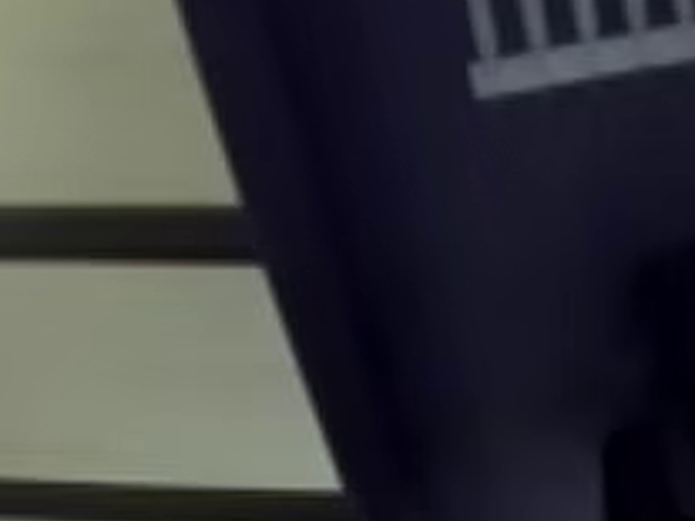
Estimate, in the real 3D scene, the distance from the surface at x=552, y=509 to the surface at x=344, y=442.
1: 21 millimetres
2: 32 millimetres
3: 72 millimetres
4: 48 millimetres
4
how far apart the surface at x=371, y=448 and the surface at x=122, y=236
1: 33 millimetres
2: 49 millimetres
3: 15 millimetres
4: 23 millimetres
2
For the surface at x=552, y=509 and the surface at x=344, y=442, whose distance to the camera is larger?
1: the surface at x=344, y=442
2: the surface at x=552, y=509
2
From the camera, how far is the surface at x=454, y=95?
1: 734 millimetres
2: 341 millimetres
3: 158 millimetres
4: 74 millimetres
3
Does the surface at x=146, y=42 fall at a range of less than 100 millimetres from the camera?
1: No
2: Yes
1
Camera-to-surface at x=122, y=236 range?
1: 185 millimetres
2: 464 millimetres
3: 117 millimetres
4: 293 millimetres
1
